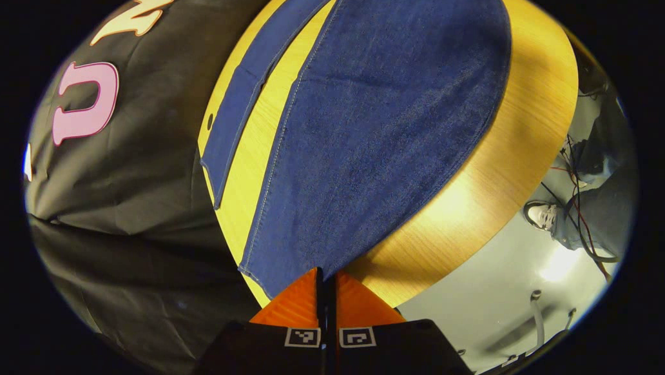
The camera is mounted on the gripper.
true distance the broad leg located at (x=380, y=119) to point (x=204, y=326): 30.3 in.
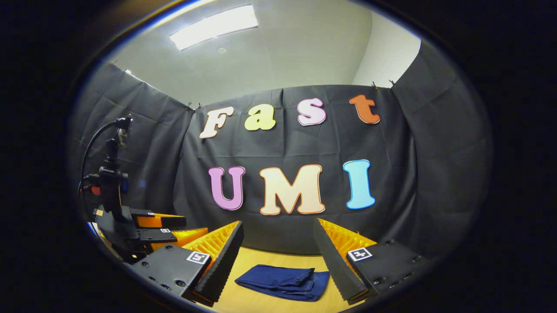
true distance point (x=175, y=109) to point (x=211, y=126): 19.5 in.
